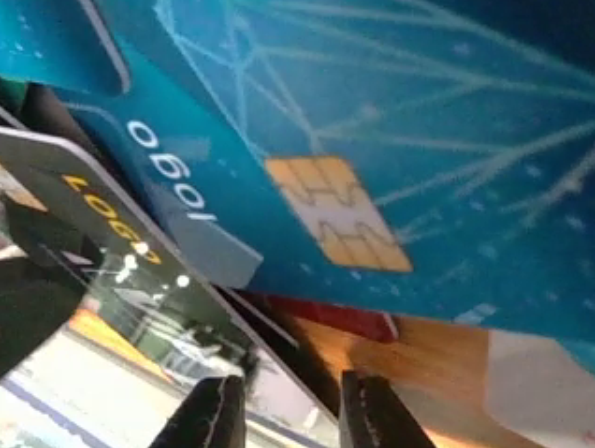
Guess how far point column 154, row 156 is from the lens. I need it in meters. Around 0.063 m
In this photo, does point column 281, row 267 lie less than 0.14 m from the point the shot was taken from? Yes
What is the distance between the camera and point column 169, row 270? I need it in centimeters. Around 8.5 cm
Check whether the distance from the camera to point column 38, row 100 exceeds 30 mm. Yes
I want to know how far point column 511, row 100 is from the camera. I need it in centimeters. Around 4.0 cm
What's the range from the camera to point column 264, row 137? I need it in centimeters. Around 5.2 cm
